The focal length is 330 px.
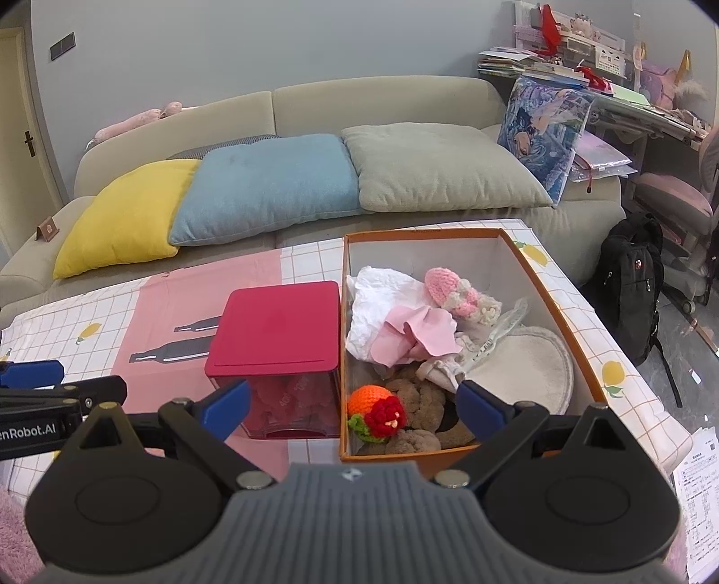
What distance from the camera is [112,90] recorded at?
102.7 cm

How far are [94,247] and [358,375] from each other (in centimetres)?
71.7

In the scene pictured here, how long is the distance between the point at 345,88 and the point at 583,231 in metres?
0.994

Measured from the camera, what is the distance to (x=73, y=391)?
0.121 metres

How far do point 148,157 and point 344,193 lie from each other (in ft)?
3.276

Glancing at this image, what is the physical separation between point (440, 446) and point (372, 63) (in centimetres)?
149.7

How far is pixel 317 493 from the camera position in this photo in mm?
50

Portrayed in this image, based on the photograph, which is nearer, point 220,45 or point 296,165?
point 296,165

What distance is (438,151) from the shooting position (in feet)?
2.277

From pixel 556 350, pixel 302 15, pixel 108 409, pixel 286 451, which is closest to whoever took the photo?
pixel 108 409

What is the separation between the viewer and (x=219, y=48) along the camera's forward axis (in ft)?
3.450

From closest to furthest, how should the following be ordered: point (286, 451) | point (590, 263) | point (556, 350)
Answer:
1. point (556, 350)
2. point (286, 451)
3. point (590, 263)

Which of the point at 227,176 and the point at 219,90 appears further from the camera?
the point at 219,90

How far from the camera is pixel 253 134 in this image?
1134 millimetres

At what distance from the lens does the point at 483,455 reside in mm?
64

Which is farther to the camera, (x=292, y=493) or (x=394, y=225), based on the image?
(x=394, y=225)

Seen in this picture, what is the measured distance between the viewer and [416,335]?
28.8cm

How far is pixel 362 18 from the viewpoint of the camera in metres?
1.063

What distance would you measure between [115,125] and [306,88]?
2.993 feet

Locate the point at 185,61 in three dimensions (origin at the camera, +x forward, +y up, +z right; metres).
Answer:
(1.052, 1.051, -0.733)

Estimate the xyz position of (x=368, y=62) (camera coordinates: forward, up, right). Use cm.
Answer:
(119.6, 104.6, 6.3)

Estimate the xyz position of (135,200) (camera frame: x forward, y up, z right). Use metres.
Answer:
(0.675, 0.251, -0.536)

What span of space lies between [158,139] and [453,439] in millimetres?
1448
